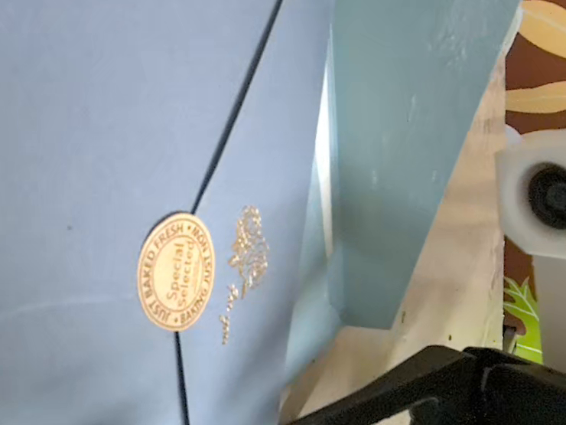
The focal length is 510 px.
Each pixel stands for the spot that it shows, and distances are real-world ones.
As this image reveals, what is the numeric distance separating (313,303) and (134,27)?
109mm

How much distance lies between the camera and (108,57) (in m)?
0.102

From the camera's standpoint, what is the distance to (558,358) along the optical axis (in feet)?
0.649

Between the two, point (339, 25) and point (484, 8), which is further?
point (339, 25)

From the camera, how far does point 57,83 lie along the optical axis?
92mm

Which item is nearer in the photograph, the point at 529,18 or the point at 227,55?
the point at 227,55

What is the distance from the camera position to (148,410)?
0.112m

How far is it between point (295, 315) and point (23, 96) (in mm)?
112

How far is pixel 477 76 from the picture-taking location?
0.521ft

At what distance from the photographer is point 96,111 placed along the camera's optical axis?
100mm

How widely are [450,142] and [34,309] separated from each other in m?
0.127

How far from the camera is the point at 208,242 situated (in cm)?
13.0

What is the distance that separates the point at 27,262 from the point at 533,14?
1.885 feet

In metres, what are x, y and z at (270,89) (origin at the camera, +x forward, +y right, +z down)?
(0.153, -0.005, -0.032)

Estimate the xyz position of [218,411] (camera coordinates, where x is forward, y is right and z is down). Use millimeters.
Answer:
(134, -18, 50)

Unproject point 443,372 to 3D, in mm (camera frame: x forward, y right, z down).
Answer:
(188, 53, 53)

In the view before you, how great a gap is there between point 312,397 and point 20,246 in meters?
0.130

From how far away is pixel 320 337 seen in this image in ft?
0.626

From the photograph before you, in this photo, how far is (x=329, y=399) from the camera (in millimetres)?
200

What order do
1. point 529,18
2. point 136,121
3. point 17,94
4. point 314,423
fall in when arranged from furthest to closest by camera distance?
1. point 529,18
2. point 314,423
3. point 136,121
4. point 17,94

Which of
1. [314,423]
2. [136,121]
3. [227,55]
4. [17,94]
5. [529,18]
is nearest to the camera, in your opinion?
[17,94]

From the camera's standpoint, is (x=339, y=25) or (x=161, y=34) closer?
(x=161, y=34)

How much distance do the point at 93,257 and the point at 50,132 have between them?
2.4 centimetres
